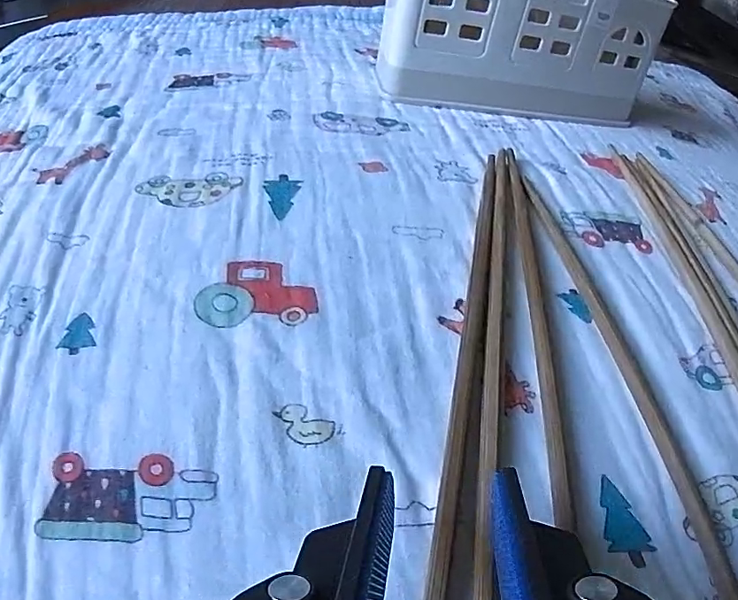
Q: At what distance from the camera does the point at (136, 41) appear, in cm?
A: Close to 39.5cm.
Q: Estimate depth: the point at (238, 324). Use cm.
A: Roughly 19.3cm.
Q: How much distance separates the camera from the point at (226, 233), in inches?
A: It's about 8.9in away.
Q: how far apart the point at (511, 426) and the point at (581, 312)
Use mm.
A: About 70mm apart.
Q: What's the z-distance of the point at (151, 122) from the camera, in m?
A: I'd say 0.296m.
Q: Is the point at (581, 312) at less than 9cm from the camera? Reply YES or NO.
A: NO
